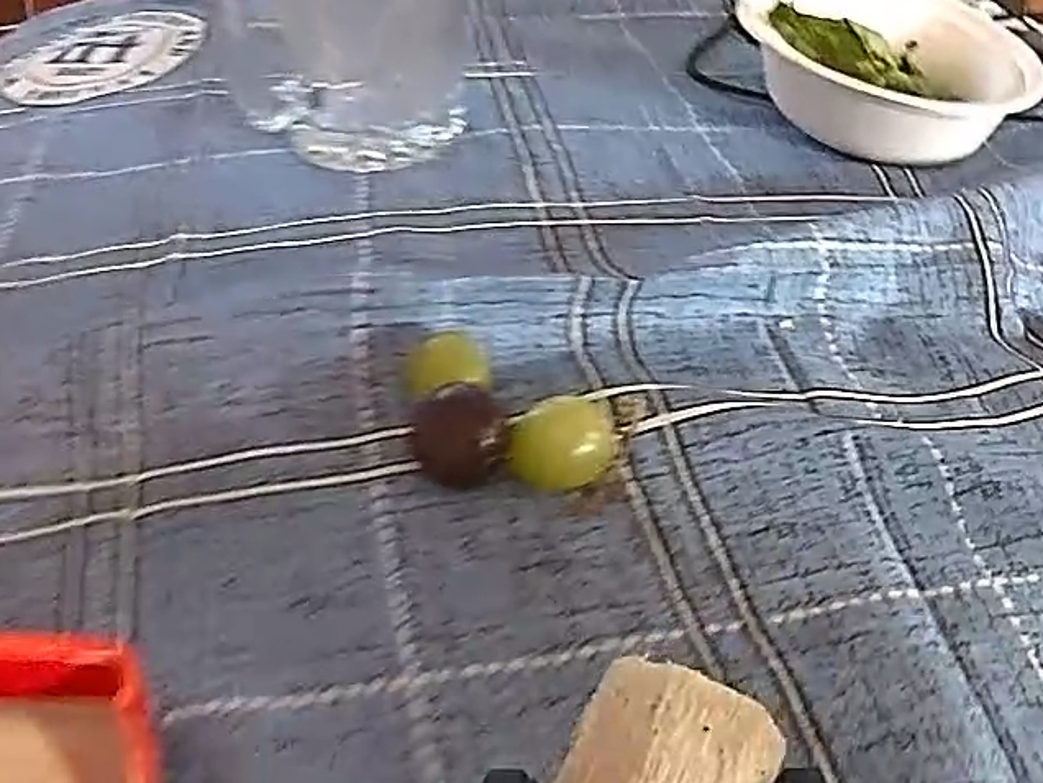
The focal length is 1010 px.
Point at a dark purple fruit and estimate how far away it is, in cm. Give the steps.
Position in the image: (458, 435)
Opposite edges: (436, 391), (481, 481)
Size in the image = √((481 - 436)² + (481 - 391)²) = 101 px
Actual size ≈ 2.7 cm
Depth = focal length · actual size / size in the image = 1010 · 2.7 / 101 = 27.0 cm
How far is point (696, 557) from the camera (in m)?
0.266
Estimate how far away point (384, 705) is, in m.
0.225
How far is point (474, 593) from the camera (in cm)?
24.9
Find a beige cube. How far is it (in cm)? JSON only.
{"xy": [668, 769], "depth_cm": 11.0}
